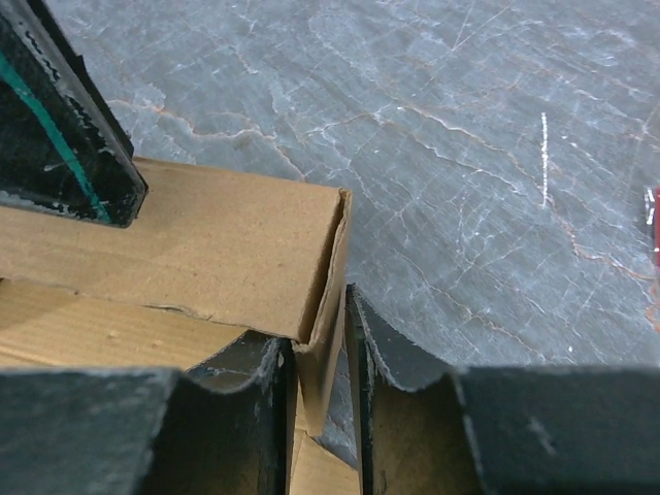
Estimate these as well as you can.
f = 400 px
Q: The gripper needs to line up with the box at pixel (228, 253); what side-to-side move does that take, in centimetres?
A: 2.5 centimetres left.
